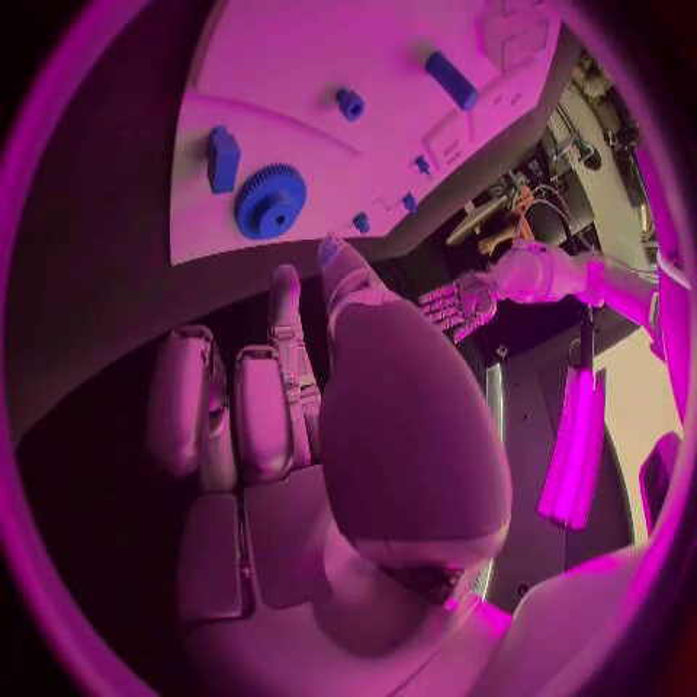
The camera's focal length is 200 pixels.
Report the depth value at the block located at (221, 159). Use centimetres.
6.5 centimeters

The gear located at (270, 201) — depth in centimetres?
12.2 centimeters

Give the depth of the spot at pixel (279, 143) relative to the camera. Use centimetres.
9.7 centimeters

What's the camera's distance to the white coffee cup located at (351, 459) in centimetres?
I don't see the white coffee cup anywhere in the frame.

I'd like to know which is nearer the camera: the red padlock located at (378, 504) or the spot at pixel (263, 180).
This image doesn't seem to have a red padlock in it.

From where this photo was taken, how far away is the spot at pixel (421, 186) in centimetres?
26.8 centimeters

